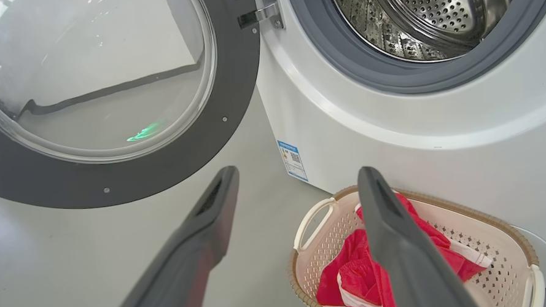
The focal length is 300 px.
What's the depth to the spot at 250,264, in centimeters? About 63.9 centimeters.
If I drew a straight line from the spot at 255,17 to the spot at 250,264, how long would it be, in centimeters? About 47.7 centimeters.
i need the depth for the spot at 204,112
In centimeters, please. About 48.4 centimeters.
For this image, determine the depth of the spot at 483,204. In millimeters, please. About 405 millimeters.
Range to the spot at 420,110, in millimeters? About 413 millimeters.
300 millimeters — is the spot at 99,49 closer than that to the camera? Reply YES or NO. NO.
